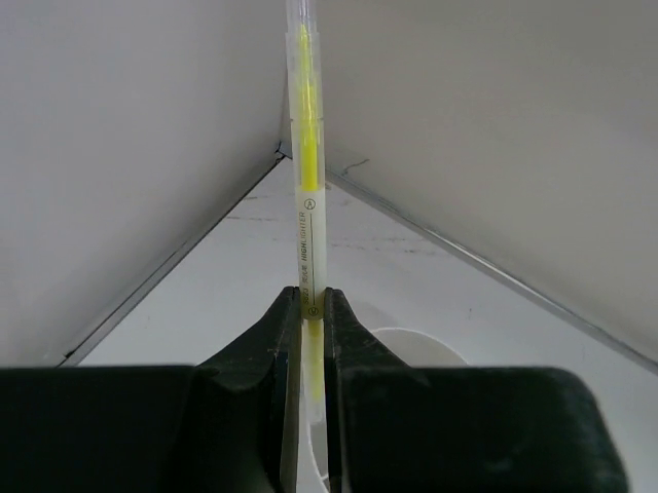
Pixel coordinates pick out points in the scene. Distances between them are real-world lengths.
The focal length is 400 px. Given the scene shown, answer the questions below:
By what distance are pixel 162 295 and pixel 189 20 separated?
237mm

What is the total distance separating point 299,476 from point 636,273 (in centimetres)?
41.4

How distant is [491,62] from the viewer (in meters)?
0.367

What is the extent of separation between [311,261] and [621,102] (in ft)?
1.155

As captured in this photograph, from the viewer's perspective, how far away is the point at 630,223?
0.403m

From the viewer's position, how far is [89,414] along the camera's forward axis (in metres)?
0.032

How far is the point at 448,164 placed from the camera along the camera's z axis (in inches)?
18.25

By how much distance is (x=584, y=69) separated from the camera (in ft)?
1.100

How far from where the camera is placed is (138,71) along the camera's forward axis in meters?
0.281

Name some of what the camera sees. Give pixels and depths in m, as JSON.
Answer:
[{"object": "thin yellow pen", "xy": [306, 154], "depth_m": 0.119}]

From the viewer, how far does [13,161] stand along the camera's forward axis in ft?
0.763

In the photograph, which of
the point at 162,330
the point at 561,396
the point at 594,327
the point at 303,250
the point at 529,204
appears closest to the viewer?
the point at 561,396

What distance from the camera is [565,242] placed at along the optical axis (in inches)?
17.94

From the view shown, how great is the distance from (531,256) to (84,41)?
485 mm

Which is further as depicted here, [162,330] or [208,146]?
[208,146]

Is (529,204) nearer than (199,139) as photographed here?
No

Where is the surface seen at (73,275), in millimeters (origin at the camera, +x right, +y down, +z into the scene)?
(-213, 19, 328)

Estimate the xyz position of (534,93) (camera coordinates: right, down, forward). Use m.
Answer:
(0.186, -0.146, 0.367)
